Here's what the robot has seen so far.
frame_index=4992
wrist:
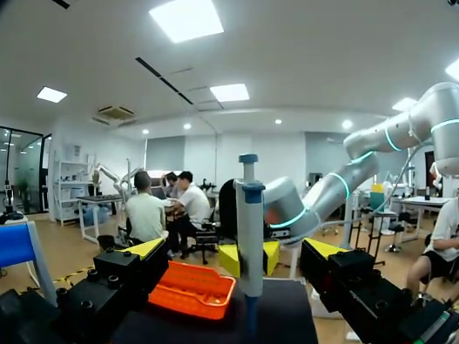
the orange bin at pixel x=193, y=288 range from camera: 0.5 meters
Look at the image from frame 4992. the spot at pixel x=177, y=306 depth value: 0.4 meters
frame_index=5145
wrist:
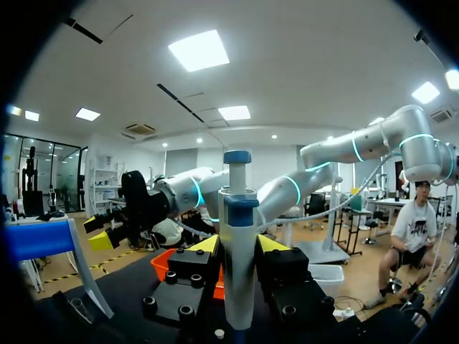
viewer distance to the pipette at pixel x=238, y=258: 0.1 meters
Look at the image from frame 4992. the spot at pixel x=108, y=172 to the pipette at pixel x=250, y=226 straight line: 2.9 meters
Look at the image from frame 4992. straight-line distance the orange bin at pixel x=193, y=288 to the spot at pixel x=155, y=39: 2.2 meters
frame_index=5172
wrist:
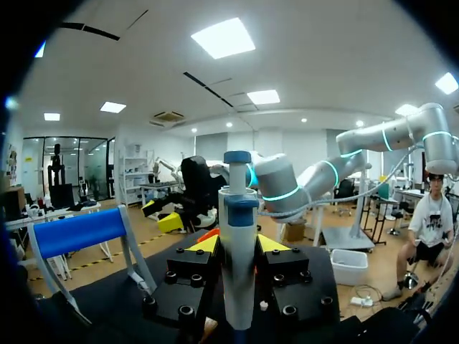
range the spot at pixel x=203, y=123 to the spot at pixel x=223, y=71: 2.7 meters
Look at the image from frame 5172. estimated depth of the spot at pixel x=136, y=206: 3.7 meters
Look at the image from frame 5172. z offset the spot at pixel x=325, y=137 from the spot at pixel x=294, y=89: 2.1 meters
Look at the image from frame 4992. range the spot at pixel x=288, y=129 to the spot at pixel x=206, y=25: 4.0 meters
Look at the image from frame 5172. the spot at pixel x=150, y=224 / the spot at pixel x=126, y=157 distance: 2.3 meters
